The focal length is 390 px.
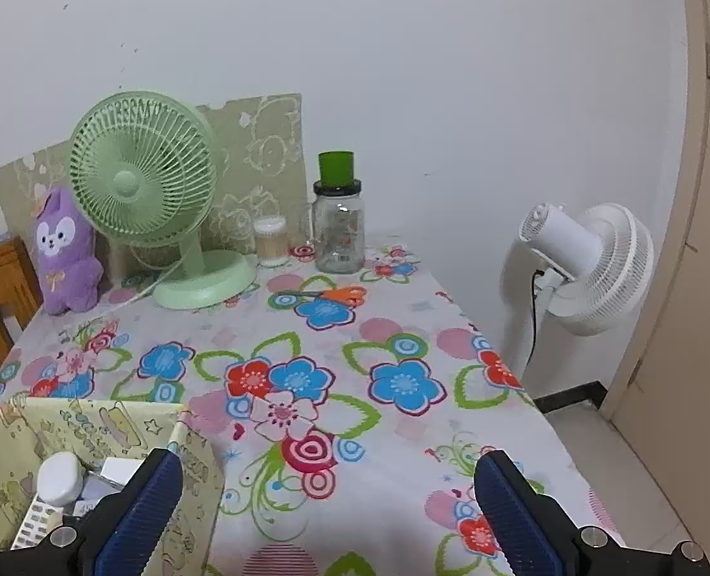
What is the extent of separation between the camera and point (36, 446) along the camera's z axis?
0.821 ft

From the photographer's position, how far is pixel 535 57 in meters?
0.648

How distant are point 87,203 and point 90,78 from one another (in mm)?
274

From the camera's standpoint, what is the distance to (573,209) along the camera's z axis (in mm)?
844

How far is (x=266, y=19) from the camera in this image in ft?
1.729

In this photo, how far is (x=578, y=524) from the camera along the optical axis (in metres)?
0.242

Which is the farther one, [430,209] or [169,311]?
[430,209]

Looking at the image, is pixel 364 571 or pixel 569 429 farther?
pixel 569 429

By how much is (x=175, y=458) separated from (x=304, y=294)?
471 mm

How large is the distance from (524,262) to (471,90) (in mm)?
423

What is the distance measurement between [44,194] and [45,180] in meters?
0.027

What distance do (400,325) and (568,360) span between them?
3.073ft

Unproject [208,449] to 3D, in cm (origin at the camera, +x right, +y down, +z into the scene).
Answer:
(-11.0, 11.9, 26.2)

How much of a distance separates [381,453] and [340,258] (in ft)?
1.135

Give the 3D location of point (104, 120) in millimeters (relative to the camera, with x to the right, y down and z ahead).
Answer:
(-290, -215, 371)

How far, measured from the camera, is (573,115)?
0.727 m

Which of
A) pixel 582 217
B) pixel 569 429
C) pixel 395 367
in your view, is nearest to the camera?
pixel 395 367

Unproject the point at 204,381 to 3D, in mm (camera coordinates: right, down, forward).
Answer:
(-166, 101, 401)

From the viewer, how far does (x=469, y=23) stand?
59.6 centimetres

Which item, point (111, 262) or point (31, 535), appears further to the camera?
point (111, 262)

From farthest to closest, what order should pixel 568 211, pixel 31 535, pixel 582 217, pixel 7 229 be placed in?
pixel 568 211, pixel 582 217, pixel 7 229, pixel 31 535

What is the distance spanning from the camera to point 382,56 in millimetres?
603

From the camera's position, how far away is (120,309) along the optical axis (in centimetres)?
55.2
